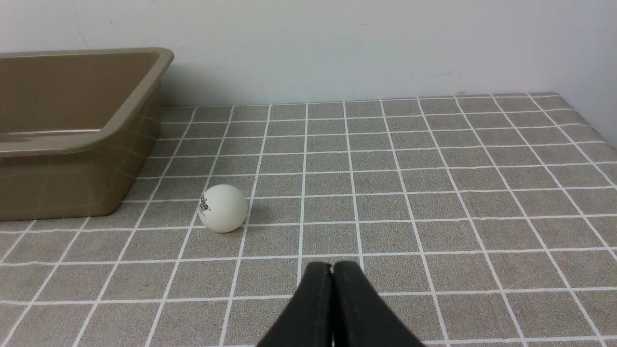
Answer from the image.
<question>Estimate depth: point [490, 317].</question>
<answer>About 29.9 centimetres from the camera.</answer>
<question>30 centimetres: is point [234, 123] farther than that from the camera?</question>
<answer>yes</answer>
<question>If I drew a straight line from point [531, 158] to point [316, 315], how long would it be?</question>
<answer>approx 44.0 centimetres</answer>
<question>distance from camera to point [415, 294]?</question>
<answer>Roughly 31.8 centimetres from the viewpoint.</answer>
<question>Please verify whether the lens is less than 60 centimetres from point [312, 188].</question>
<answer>yes</answer>
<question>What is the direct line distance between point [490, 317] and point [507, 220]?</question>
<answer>Approximately 11.2 centimetres.</answer>
